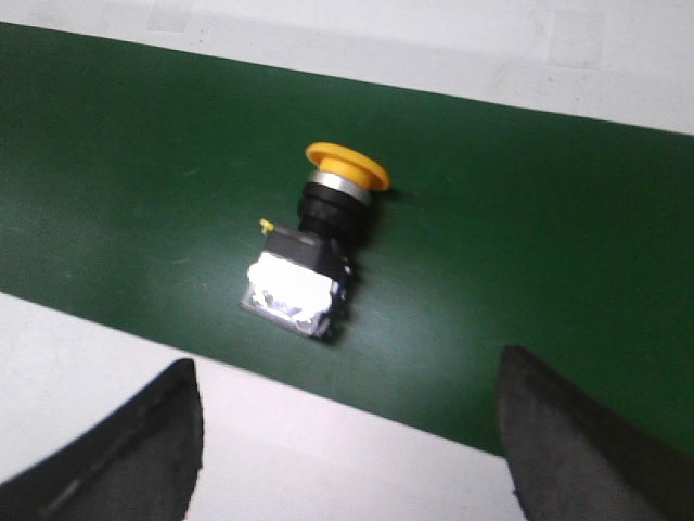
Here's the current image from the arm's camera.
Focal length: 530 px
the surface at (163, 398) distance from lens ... 93 millimetres
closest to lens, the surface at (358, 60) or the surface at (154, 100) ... the surface at (154, 100)
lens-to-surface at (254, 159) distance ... 272 millimetres
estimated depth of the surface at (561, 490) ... 87 millimetres
